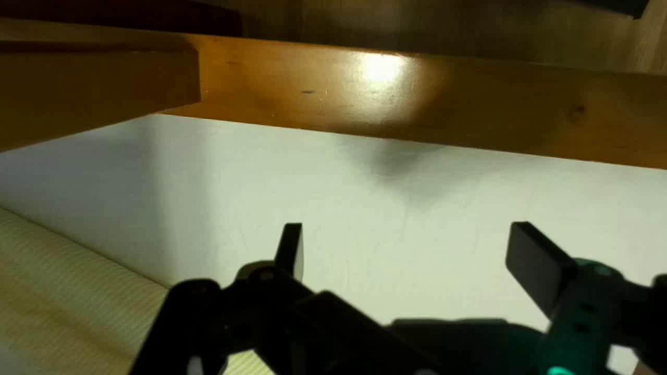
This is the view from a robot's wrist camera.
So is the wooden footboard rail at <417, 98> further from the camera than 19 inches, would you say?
no
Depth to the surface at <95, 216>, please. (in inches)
Roughly 20.4 inches from the viewpoint.
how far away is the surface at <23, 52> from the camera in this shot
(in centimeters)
17.6 centimeters or so.
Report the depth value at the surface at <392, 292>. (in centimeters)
Looks like 46.9 centimeters.
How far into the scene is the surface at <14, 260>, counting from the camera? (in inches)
Estimated at 21.0 inches.
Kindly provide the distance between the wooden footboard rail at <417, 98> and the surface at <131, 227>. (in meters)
~0.421 meters
